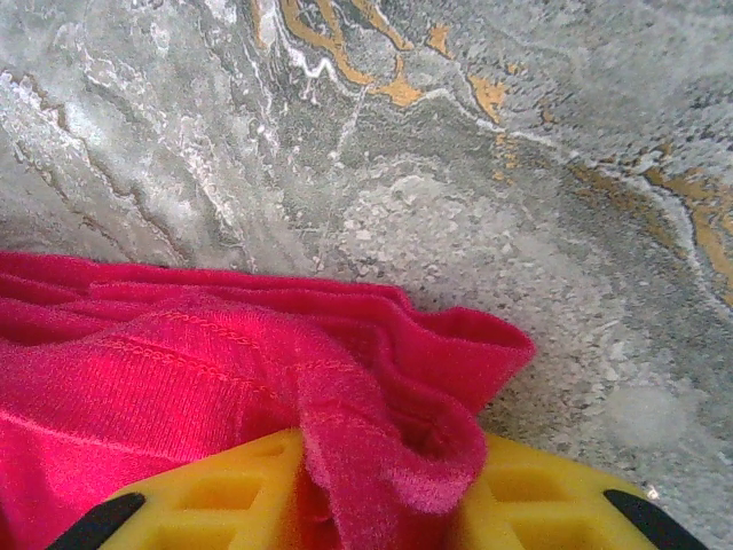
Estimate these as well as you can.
Q1. Taking 200 mm as the threshold, is the spot at pixel column 158, row 128 beyond it from the camera?
A1. no

Q2. please estimate depth for the spot at pixel column 631, row 29
A2. about 63 mm

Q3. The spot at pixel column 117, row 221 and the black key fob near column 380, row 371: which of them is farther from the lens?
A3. can't see any black key fob

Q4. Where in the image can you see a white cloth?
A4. no white cloth in view

